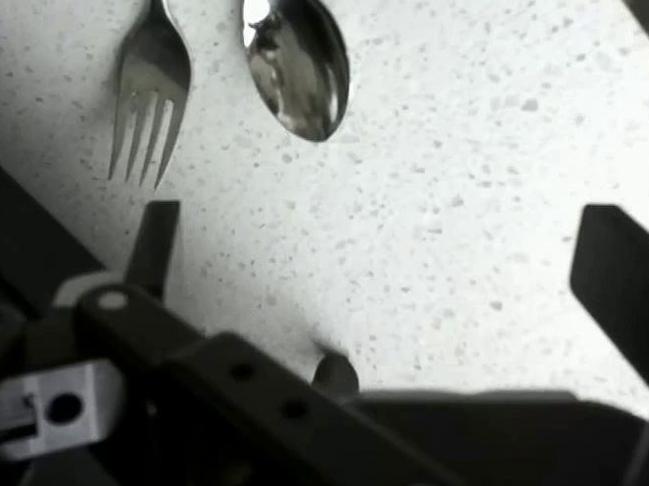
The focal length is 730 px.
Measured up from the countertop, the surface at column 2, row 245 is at 0.081 metres.
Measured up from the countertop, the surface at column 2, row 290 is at 0.090 metres.
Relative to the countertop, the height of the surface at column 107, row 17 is 0.000 metres.
